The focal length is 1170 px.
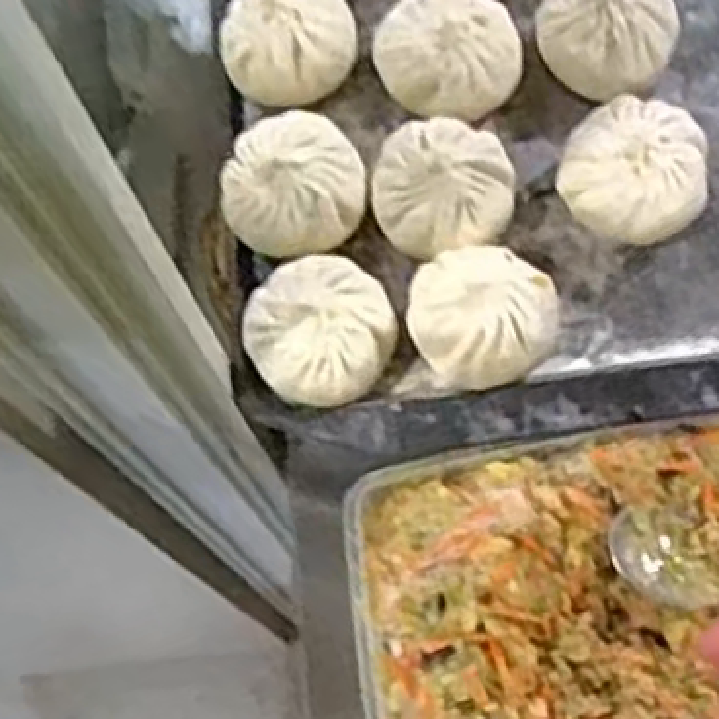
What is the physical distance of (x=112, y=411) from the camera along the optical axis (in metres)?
0.574

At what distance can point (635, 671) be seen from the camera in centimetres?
48.2

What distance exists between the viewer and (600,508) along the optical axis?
0.511 metres

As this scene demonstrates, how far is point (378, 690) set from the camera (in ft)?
1.595

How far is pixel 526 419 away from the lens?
51.6 cm

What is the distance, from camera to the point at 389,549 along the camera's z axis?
51.0 centimetres

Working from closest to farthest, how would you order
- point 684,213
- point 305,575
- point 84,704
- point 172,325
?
point 172,325, point 684,213, point 305,575, point 84,704

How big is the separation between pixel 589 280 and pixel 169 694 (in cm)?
108.2

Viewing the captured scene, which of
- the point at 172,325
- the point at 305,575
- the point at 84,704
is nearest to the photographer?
the point at 172,325

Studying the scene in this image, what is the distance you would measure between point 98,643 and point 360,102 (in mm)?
1072

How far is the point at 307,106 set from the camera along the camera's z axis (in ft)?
1.896

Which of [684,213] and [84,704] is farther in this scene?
[84,704]

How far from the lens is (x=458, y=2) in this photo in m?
0.564

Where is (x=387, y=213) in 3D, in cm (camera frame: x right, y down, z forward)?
(1.4, -6.8, 54.8)

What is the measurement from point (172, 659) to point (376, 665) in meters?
1.050

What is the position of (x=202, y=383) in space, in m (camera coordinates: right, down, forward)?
(-0.071, 0.011, 0.537)

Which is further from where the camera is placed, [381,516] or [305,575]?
[305,575]

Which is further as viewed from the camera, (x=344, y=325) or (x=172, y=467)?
(x=172, y=467)

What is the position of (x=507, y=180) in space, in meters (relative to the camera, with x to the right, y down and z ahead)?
(0.069, -0.084, 0.545)

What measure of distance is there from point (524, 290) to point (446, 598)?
138mm

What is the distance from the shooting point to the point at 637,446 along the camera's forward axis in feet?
1.680

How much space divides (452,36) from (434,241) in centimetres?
10.1

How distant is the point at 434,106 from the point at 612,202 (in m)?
0.099
